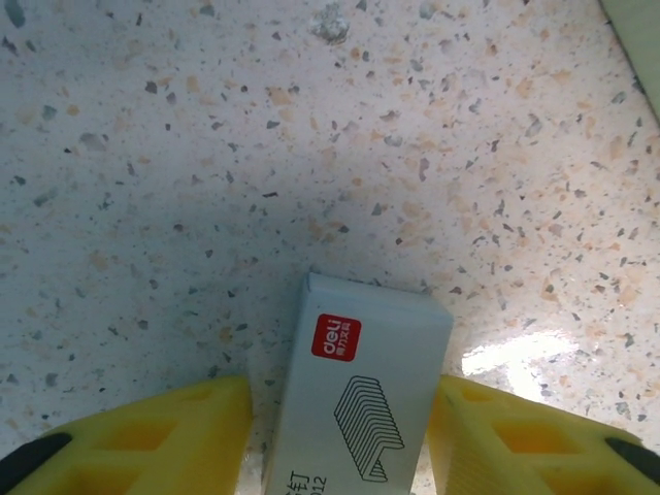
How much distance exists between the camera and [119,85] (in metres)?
0.08

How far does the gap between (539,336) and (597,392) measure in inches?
0.87

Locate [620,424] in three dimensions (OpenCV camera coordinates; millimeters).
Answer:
(74, 45, 102)

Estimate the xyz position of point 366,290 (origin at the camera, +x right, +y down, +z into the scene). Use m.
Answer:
(0.008, 0.009, 0.087)

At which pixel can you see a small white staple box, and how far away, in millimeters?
[361, 401], 84 millimeters

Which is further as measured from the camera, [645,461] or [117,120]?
[117,120]

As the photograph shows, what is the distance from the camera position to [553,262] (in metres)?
0.10

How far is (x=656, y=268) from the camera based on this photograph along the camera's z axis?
0.10 meters

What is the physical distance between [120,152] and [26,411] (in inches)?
2.46

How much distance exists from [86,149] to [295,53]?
49 mm

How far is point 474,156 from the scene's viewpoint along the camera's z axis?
0.09m

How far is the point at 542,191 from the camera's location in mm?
93

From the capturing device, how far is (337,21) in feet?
0.28

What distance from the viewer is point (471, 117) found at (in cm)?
9.0

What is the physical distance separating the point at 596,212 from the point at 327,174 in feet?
0.21

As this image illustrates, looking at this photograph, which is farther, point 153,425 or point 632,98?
point 632,98

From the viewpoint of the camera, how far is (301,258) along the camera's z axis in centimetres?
9.1
